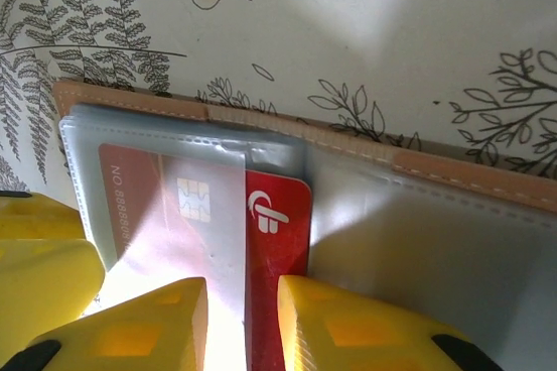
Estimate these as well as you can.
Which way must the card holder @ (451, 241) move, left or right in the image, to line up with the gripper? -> left
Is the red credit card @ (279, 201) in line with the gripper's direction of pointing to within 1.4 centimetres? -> no
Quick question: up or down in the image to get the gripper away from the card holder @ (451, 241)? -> down
